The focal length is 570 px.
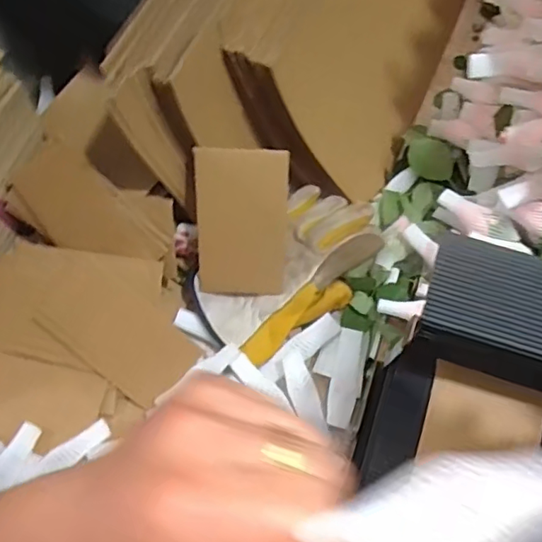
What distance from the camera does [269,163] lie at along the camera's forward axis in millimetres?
489

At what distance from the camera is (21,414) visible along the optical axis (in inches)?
22.99

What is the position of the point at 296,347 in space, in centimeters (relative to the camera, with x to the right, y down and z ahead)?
(2.5, 7.3, 54.2)

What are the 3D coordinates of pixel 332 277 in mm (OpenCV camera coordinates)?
(59, 6, 540)

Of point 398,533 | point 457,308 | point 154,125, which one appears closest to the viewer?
point 398,533

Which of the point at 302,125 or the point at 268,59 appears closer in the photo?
the point at 268,59

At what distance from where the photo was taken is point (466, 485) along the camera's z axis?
0.163 metres

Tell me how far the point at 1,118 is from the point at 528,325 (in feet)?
1.537

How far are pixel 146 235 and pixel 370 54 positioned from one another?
0.290m

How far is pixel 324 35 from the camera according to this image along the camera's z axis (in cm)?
51.8

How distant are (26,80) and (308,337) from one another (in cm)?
41.6

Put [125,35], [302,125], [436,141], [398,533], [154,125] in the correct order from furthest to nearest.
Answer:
[436,141]
[302,125]
[154,125]
[125,35]
[398,533]

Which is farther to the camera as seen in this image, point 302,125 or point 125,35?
point 302,125

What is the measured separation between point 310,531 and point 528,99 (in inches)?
18.82

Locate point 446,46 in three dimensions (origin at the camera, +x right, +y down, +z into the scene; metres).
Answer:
(0.213, -0.274, 0.690)

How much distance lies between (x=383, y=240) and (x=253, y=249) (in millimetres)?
133

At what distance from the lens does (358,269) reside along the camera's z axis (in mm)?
573

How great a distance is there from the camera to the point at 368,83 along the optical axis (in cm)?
58.2

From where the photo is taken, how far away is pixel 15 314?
1.807 ft

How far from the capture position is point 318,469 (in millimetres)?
164

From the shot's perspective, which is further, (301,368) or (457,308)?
(301,368)

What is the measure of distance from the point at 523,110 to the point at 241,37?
0.262 m

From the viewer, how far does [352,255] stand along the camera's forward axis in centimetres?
55.0
